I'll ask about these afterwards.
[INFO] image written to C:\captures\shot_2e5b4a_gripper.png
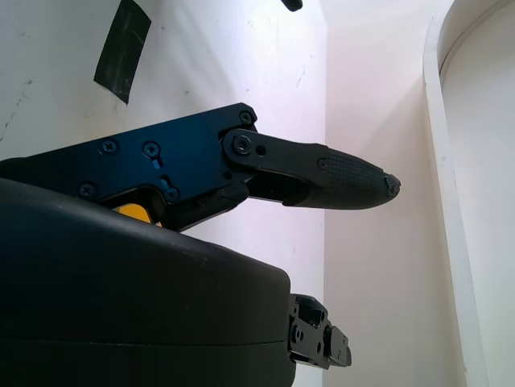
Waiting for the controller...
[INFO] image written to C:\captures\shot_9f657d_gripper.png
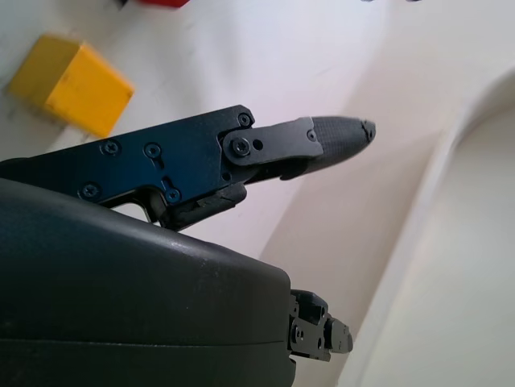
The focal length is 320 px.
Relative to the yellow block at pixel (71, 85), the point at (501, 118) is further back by 62.2 cm.
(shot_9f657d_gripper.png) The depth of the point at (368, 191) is 77.8 cm.
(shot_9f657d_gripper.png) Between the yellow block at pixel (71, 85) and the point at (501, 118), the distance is 97.8 cm.
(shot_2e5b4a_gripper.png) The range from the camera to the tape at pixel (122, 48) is 23.5 cm.
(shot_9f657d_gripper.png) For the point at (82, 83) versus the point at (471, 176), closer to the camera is the point at (82, 83).
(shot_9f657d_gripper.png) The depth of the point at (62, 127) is 24.5 cm.
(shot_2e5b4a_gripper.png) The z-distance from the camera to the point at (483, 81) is 79.7 cm.
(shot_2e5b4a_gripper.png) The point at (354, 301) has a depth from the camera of 69.7 cm.
